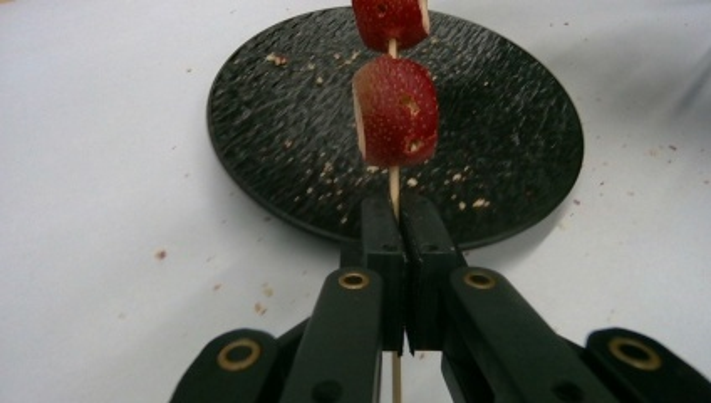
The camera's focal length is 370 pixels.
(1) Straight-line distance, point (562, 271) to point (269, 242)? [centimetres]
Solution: ~14.0 cm
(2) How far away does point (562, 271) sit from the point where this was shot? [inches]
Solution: Depth: 6.7 in.
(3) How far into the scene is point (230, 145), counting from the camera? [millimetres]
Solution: 181 mm.
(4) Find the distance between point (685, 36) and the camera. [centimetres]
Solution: Somewhere near 31.4 cm.
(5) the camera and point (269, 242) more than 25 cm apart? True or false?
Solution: False.
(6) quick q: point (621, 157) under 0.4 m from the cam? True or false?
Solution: True.
